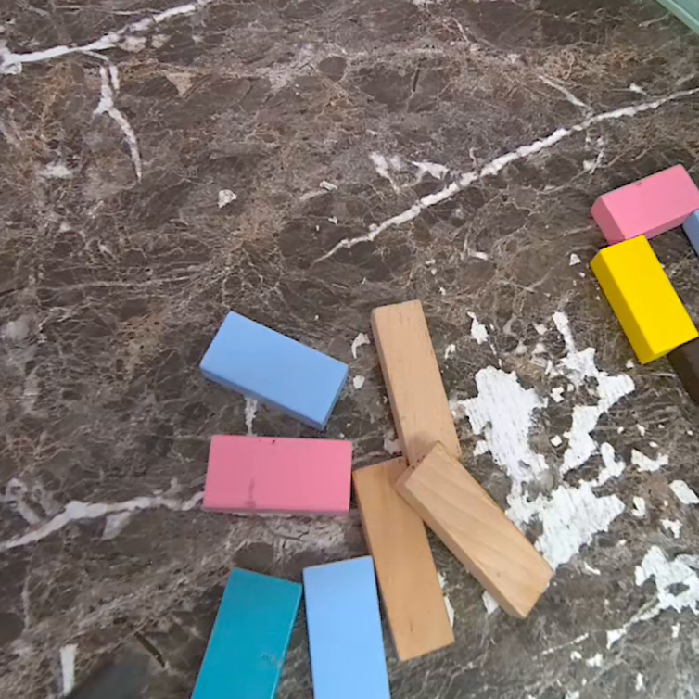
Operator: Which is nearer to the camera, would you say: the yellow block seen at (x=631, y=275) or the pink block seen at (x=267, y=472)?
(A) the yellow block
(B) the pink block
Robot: (B)
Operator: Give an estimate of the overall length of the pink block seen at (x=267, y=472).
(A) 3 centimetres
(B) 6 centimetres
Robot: (B)
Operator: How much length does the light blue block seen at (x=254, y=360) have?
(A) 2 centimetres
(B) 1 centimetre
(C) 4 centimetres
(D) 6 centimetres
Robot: (D)
